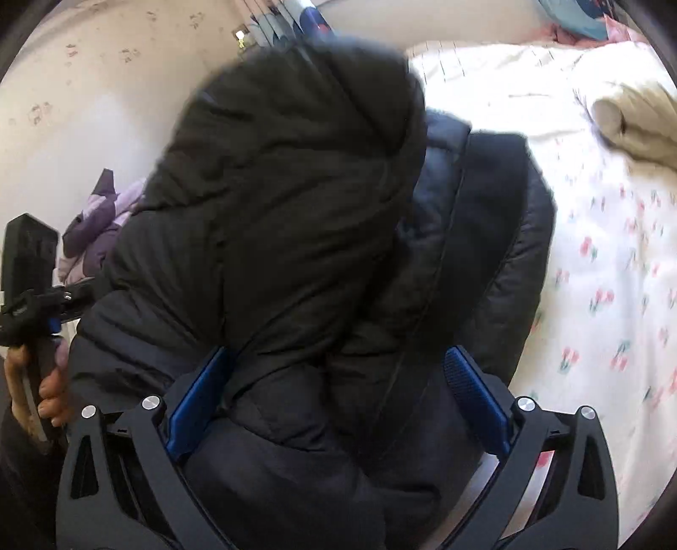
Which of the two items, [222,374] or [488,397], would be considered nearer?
[488,397]

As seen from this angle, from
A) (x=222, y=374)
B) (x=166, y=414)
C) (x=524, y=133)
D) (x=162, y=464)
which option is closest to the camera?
(x=162, y=464)

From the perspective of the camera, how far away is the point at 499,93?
275 mm

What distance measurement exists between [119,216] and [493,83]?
829mm

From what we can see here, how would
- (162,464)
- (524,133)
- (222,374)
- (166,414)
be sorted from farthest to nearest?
(524,133), (222,374), (166,414), (162,464)

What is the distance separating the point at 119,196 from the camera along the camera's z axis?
45.3cm

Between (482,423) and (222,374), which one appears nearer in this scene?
(482,423)

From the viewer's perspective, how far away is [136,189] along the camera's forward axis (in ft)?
1.599

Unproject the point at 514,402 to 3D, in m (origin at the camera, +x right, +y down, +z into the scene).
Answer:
(0.058, 0.042, 0.062)

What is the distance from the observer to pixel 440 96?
0.357 metres

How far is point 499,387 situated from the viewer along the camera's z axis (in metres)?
0.073

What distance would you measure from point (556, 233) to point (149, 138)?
1164 mm

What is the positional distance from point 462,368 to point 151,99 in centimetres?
124.1

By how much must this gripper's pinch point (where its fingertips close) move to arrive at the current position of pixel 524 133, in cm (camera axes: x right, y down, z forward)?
(23.1, -21.1, 9.4)

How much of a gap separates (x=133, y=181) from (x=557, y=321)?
1.107 m

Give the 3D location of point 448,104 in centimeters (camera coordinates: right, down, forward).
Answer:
(18.7, -28.4, 33.8)

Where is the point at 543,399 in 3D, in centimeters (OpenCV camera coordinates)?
(11.6, 7.0, 9.7)

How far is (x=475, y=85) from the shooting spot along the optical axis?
324 millimetres

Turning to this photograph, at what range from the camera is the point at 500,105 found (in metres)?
0.273

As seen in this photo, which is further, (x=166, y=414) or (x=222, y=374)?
(x=222, y=374)

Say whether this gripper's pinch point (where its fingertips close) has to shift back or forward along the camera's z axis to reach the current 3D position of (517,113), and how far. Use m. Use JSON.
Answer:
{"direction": "forward", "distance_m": 0.117}

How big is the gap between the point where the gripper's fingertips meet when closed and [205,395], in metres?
0.070

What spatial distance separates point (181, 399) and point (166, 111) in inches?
46.15

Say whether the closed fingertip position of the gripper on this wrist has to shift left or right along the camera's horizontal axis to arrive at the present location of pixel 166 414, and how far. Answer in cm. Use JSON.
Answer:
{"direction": "left", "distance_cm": 5.4}

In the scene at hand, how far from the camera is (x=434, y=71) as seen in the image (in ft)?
1.391

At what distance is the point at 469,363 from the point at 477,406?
0.061ft

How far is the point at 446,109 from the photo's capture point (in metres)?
0.335
